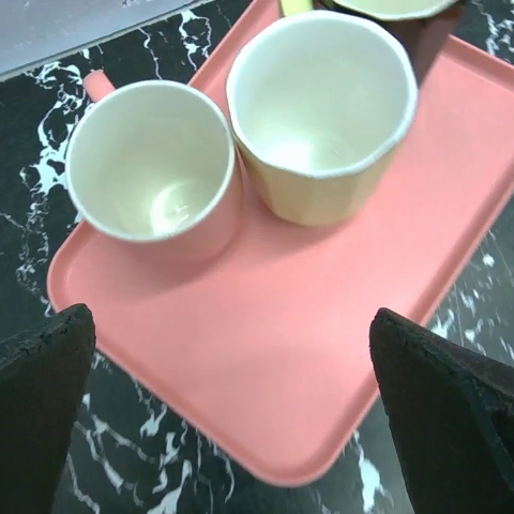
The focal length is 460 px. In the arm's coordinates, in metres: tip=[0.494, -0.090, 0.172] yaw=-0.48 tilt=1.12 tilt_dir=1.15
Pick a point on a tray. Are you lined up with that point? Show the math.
Tray: pixel (238, 337)
Spot straight below the gripper: (260, 344)
Gap right in the image: about -0.013 m
Gap up in the image: about 0.004 m
Image right, in the arm's axes = (cos(yaw), sin(yaw)) = (cos(-0.48), sin(-0.48)) = (0.887, -0.462)
Image up, in the arm's axes = (-sin(yaw), cos(yaw)) = (0.462, 0.887)
Move = gap right * image right + gap up * image up = -0.013 * (0.887, -0.462) + 0.004 * (0.462, 0.887) = (-0.010, 0.010) m
Goal = tip + move = (0.494, -0.090) + (-0.010, 0.010) = (0.484, -0.080) m
Length of the move = sqrt((-0.010)^2 + 0.010^2) = 0.014 m
Lined up (within 0.02 m)? 0.014 < 0.02, so yes
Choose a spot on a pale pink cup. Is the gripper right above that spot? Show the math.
Pale pink cup: pixel (153, 174)
Spot straight below the gripper: (260, 344)
Gap right in the image: about -0.062 m
Gap up in the image: about 0.102 m
Image right, in the arm's axes = (cos(yaw), sin(yaw)) = (cos(-0.48), sin(-0.48)) = (0.887, -0.462)
Image up, in the arm's axes = (-sin(yaw), cos(yaw)) = (0.462, 0.887)
Move = gap right * image right + gap up * image up = -0.062 * (0.887, -0.462) + 0.102 * (0.462, 0.887) = (-0.008, 0.119) m
Goal = tip + move = (0.494, -0.090) + (-0.008, 0.119) = (0.486, 0.029) m
Length of the move = sqrt((-0.008)^2 + 0.119^2) = 0.119 m
Lined up (within 0.02 m)? 0.119 >= 0.02, so no
